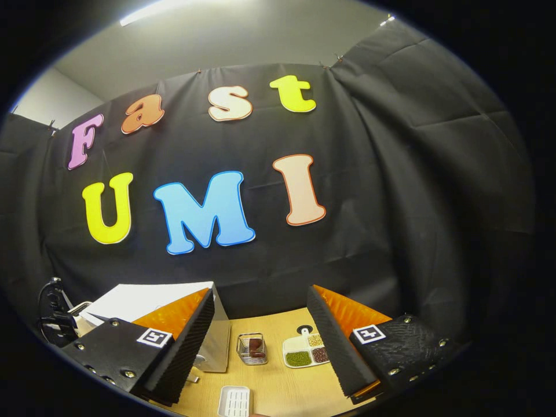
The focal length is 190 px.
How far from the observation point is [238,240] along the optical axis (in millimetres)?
673

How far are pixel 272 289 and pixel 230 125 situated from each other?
768 millimetres

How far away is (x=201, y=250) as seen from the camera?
0.640m

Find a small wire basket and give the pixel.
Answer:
[251, 348]

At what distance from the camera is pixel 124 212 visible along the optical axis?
0.542m

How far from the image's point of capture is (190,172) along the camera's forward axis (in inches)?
25.06

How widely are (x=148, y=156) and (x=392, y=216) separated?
3.440 ft

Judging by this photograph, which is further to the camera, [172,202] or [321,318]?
[172,202]

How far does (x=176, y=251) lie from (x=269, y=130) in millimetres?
668

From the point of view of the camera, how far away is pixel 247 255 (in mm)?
674

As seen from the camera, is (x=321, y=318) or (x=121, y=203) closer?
(x=321, y=318)

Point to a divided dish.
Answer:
(304,353)

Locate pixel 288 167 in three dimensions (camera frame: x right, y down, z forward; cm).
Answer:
(4.5, -18.3, 72.1)

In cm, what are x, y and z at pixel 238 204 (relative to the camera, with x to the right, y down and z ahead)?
(-14.5, -1.8, 67.9)

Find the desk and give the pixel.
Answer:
(286, 382)

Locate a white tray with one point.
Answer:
[235, 401]

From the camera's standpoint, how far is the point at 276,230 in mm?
704

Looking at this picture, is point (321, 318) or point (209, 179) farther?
point (209, 179)

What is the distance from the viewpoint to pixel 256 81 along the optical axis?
2.319ft

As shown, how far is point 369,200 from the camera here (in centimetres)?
73.6

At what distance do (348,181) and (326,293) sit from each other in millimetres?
709
